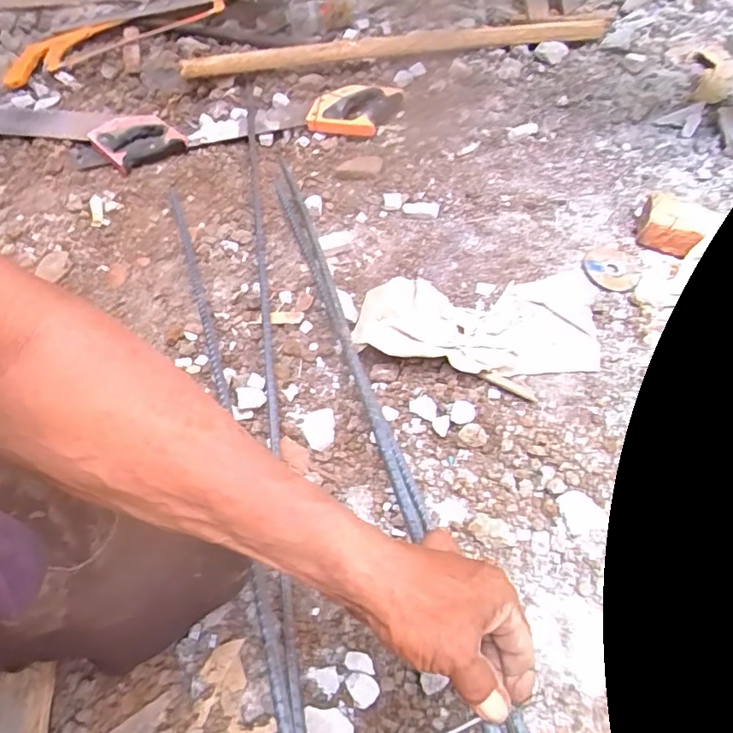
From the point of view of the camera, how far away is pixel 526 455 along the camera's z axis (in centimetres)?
56.2

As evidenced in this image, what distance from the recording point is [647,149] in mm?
828

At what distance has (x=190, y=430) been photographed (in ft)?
0.911

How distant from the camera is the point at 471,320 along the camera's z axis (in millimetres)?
662

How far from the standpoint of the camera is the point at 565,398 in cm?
60.6

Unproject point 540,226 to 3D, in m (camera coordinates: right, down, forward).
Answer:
(0.236, -0.189, 0.732)

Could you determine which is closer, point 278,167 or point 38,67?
point 278,167

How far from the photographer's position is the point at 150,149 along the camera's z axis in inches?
34.86

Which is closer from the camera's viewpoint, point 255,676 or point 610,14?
point 255,676

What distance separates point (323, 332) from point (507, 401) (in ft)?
0.803

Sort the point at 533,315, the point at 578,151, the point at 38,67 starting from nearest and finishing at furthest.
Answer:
the point at 533,315
the point at 578,151
the point at 38,67

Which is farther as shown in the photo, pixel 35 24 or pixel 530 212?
pixel 35 24

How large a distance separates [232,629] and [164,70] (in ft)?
3.050

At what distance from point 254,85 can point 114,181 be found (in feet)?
1.005

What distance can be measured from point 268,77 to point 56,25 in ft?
1.691

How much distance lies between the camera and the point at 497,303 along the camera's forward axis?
674mm

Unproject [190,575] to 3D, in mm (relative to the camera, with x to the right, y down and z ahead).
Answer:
(-139, 164, 424)

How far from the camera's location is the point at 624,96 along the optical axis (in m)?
0.905

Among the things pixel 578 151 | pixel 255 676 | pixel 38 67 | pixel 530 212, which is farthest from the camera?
pixel 38 67

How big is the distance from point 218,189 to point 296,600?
63.7 centimetres

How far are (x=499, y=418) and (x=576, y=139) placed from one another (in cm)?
52.0

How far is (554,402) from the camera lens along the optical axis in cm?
60.4

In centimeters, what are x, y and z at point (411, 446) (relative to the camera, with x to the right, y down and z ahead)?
(4.9, 8.6, 58.5)
